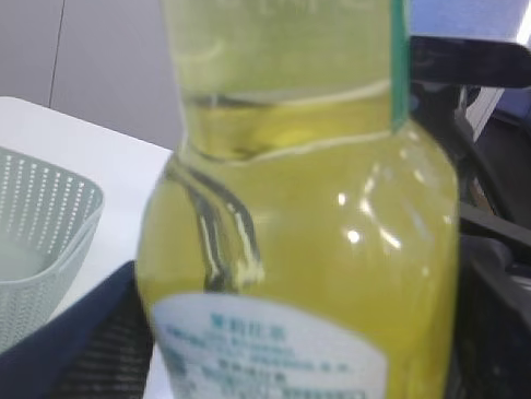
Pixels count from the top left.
Suppose the image is rotated 180 degrees. Which of the white tag @ (257,365) or the bottle @ (298,256) would end up nearer the top edge? Answer: the white tag
If a horizontal line swept down the image from its top edge, which would it touch first, the bottle @ (298,256) or the white tag @ (257,365)? Answer: the bottle
